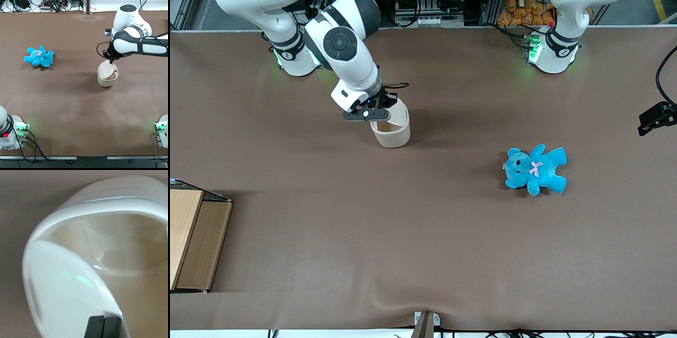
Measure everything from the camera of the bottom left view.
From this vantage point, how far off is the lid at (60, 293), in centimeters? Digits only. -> 23.1
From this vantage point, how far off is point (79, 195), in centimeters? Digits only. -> 27.8
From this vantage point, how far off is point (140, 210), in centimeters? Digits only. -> 21.1
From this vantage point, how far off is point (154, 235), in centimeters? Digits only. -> 34.9
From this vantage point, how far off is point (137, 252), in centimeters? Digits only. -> 36.2
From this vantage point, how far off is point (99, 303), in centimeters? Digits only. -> 19.8
